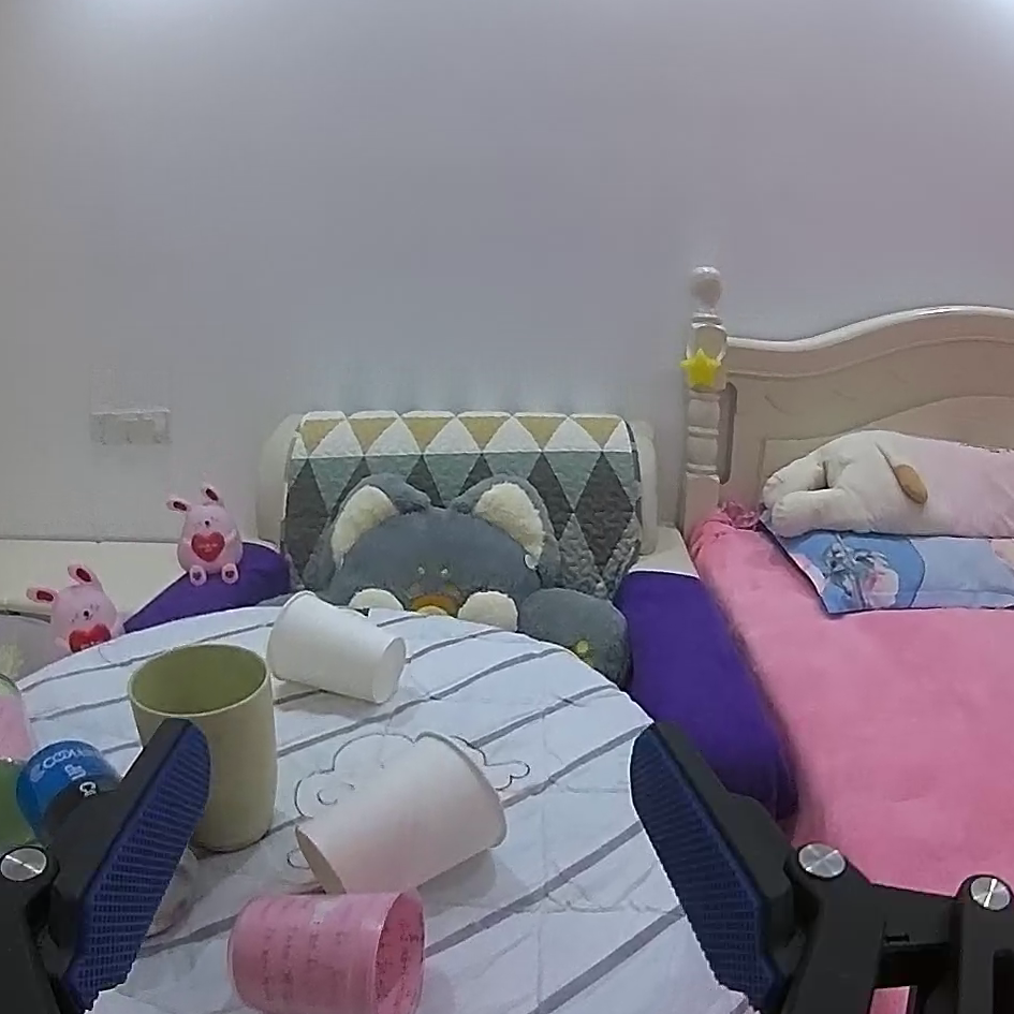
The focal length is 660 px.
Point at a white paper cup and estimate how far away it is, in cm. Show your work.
Position in the image: (329, 648)
Opposite edges: (272, 628), (401, 671)
Size in the image = √((401 − 272)² + (671 − 628)²) = 136 px
Actual size ≈ 10.0 cm
Distance = focal length × actual size / size in the image = 660 × 10.0 / 136 = 48.5 cm
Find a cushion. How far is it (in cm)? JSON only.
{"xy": [854, 571], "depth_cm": 88.5}
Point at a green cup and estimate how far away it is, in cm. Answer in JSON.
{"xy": [216, 687], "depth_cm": 36.7}
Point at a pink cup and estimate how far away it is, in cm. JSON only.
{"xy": [335, 964], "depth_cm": 21.2}
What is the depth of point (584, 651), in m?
0.94
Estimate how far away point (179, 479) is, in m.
1.51
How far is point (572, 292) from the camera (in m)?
1.19
